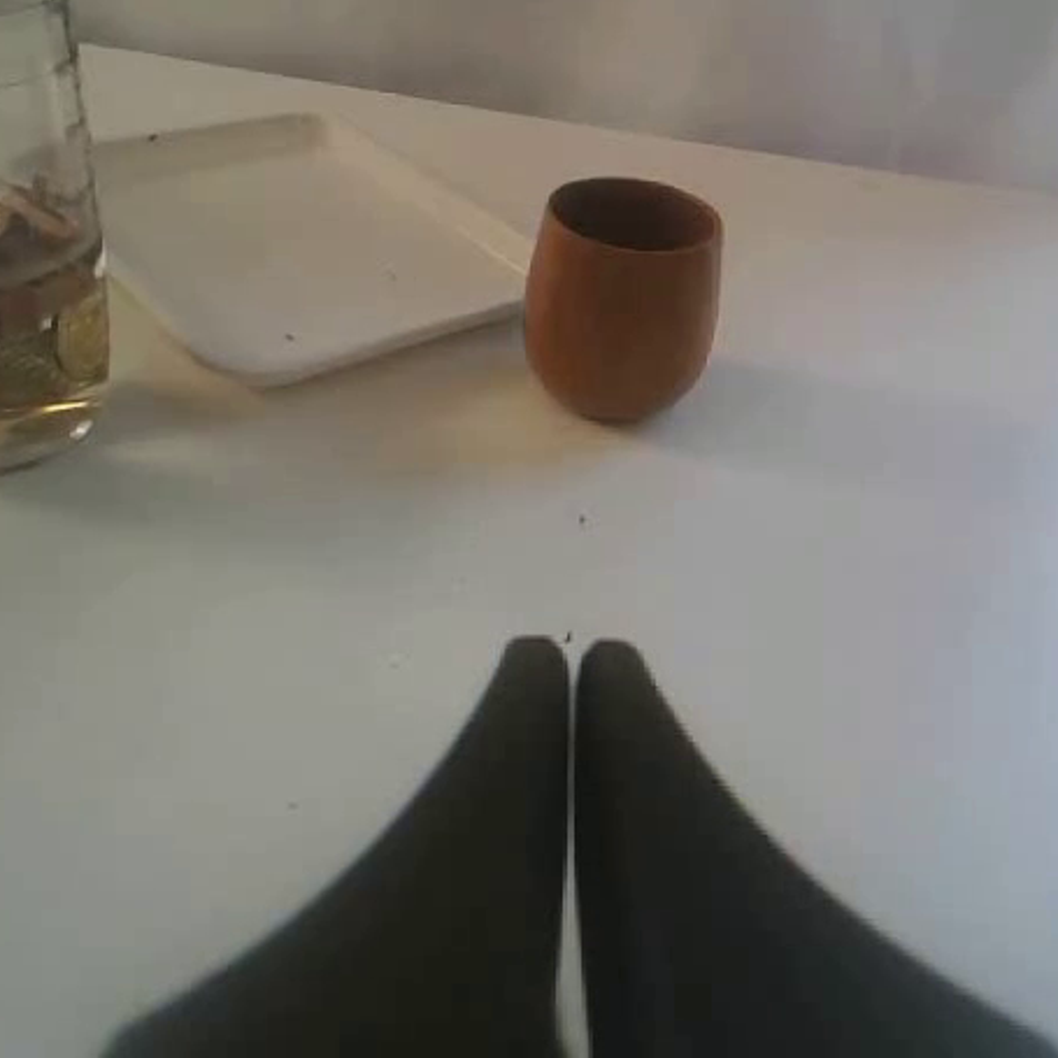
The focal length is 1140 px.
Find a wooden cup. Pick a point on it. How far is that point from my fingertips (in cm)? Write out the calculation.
Where the fingertips would meet: at (575, 773), depth ≈ 12.0 cm
Wooden cup: at (619, 296), depth ≈ 40.0 cm
Ahead = object depth − fingertip depth = 40.0 − 12.0 = 28.0 cm
Right of the fingertips ≈ 1.9 cm
Down from the fingertips ≈ -8.8 cm
Straight-line distance = √(ahead² + right² + down²) = √(28.0² + 1.9² + (-8.8)²) = 29.4 cm
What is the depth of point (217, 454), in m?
0.404
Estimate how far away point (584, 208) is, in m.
0.436
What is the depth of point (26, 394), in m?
0.363
